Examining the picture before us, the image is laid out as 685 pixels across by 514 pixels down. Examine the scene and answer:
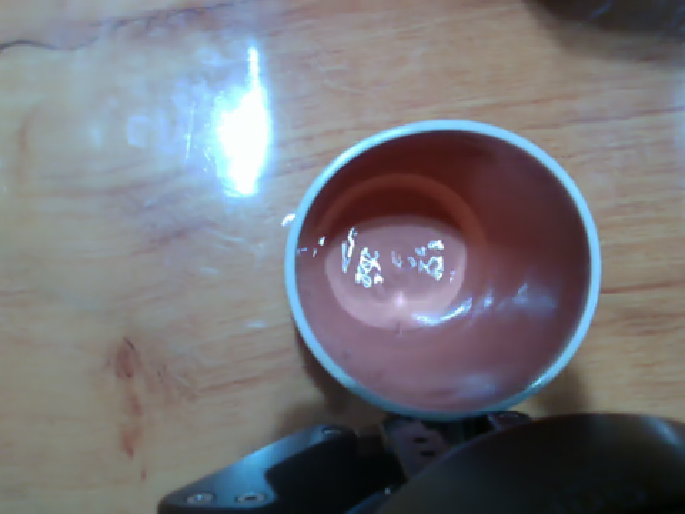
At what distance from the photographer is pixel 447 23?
296mm

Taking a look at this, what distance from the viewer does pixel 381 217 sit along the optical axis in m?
0.25

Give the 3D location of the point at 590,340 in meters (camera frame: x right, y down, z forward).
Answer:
(0.115, 0.039, 0.305)

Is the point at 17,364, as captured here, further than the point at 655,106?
No

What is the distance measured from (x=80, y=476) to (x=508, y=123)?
246 mm

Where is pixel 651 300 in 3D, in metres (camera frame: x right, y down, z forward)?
(0.144, 0.020, 0.308)

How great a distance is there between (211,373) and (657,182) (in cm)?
22.4

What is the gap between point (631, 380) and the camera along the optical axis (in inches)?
12.08

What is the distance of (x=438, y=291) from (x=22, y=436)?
0.19 meters

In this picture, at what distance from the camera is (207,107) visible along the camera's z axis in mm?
283

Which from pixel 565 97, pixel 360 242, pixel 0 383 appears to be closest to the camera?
pixel 360 242

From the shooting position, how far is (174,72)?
281 millimetres

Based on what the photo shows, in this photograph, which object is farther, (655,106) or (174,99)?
(655,106)

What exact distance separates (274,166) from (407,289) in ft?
0.28

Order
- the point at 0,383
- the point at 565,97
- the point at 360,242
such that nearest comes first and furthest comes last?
the point at 360,242, the point at 0,383, the point at 565,97

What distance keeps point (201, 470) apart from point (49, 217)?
128 millimetres

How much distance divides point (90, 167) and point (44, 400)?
0.334ft

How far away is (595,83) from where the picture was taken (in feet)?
1.00

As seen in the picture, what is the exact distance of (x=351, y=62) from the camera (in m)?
0.29

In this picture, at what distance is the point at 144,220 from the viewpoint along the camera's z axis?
0.28m

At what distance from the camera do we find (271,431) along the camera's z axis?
28.6 cm

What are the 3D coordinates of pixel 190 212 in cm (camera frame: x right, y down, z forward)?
(-6.7, -2.0, 28.2)

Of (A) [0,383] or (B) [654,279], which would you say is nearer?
(A) [0,383]
